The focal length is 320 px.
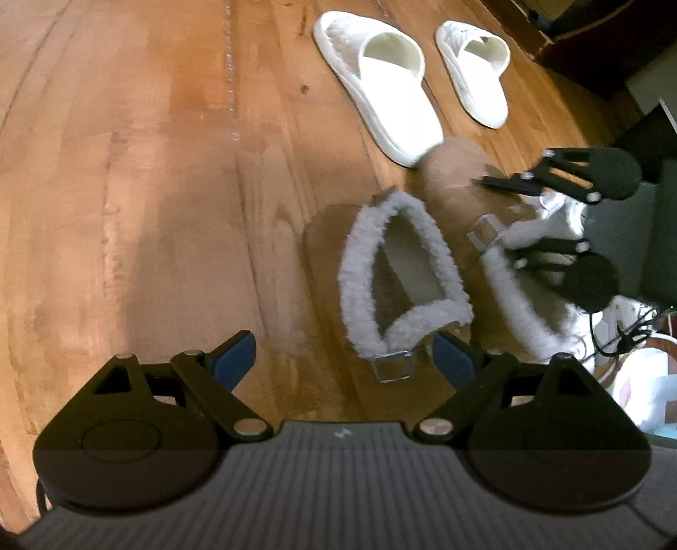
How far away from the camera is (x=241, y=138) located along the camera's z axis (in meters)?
0.279

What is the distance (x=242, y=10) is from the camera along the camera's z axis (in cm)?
33.3

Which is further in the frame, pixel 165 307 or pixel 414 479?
pixel 165 307

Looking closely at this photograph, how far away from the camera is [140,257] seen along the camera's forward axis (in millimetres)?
222

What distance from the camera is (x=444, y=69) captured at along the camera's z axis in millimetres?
414

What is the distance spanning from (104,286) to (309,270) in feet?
0.598

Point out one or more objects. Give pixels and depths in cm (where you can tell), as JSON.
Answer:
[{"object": "wooden floor", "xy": [127, 169], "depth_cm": 23.5}, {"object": "bigger-looking white sandal", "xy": [381, 81], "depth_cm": 31.9}, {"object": "white shoe", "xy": [563, 212]}]

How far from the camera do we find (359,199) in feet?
0.981

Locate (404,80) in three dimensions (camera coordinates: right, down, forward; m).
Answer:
(0.072, -0.228, 0.331)

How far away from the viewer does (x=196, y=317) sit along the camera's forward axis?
0.226 m

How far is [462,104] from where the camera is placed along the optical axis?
0.397 meters

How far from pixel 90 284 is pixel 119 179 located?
0.336 feet

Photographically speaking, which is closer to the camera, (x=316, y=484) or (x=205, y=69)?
(x=316, y=484)

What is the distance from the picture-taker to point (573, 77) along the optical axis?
60.5 cm

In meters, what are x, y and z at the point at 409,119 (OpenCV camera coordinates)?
(0.071, -0.163, 0.317)

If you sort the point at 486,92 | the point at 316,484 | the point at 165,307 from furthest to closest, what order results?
the point at 486,92
the point at 165,307
the point at 316,484

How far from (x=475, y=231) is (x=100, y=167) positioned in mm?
362

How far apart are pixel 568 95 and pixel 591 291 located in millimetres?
762
